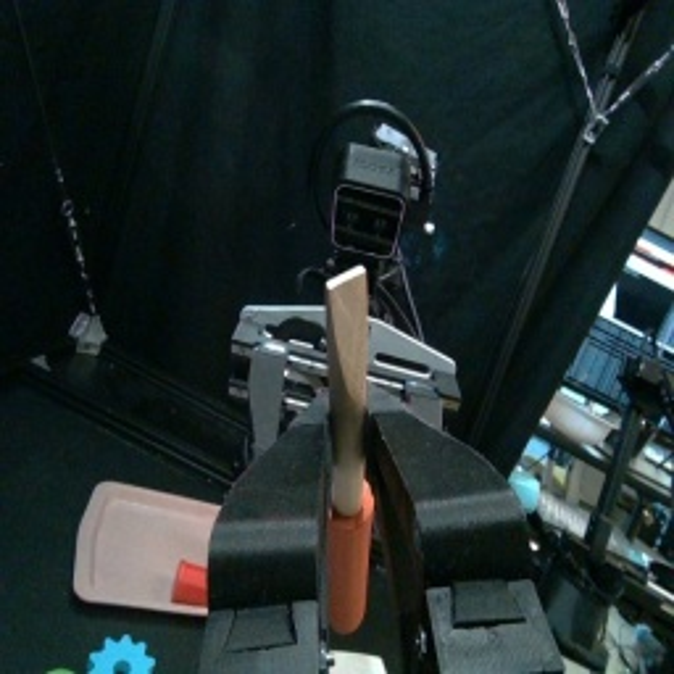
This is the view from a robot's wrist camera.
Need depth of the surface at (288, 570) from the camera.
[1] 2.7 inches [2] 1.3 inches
1
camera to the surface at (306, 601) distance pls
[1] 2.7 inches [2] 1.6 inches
1
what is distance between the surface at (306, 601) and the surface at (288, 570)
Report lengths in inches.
0.2 inches
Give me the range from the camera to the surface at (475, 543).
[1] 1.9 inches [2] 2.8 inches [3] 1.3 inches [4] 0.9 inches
2
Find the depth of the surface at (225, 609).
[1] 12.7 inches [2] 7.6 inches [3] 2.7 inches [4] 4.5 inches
3
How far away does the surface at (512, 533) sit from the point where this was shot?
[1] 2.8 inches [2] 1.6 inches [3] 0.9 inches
1
